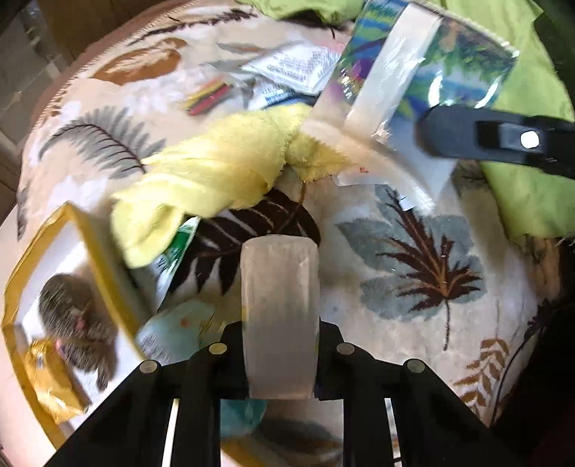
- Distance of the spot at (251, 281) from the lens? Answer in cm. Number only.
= 7.3
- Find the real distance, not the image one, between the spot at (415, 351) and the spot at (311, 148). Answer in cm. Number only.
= 16.7
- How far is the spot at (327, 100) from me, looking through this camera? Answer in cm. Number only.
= 9.2
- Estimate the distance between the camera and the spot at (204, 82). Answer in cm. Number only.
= 19.3
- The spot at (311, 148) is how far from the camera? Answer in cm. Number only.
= 14.3
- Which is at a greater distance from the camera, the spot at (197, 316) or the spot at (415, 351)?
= spot at (415, 351)
